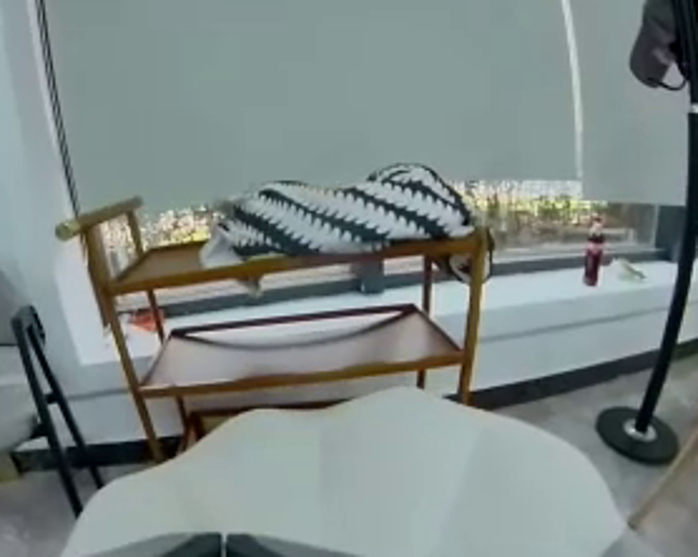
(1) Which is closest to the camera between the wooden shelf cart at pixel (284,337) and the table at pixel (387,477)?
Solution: The table is closer.
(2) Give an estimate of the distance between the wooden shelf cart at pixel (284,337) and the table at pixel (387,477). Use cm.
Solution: It comes to 42.0 centimetres.
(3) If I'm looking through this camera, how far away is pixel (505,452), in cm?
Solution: Around 55.0 centimetres.
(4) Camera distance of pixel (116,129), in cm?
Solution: 93.6 centimetres, roughly.
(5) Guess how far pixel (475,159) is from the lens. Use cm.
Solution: 129.4 centimetres, roughly.
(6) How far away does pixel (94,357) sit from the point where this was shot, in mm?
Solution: About 882 millimetres from the camera.
